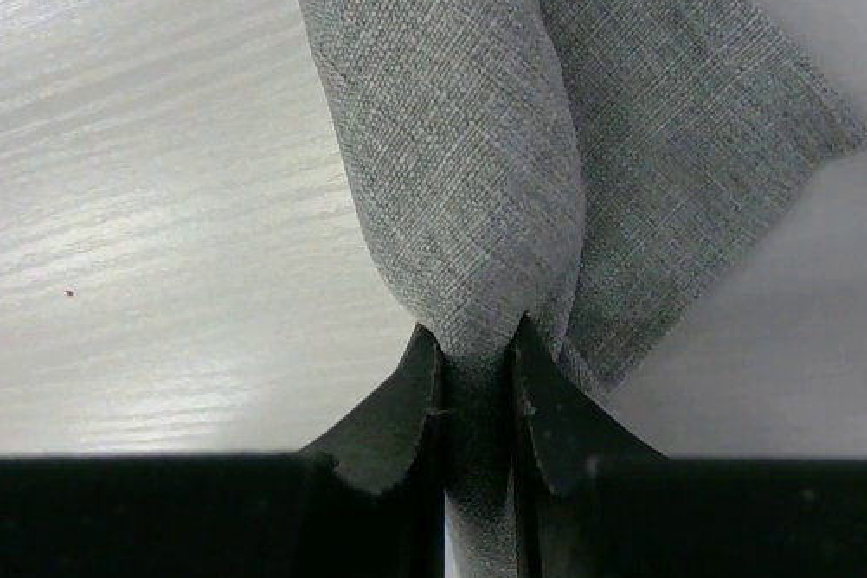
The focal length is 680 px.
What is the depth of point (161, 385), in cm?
18.9
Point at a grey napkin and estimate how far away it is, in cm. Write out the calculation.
Pixel: (575, 123)
Opposite edges: (368, 245), (843, 109)
Size in pixels = sqrt((843 - 368)^2 + (245 - 109)^2) = 494 px
Physical size: about 9.4 cm
Depth = focal length * physical size / size in pixels = 680 * 9.4 / 494 = 12.9 cm
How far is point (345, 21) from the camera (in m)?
0.12
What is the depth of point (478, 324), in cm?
12.1
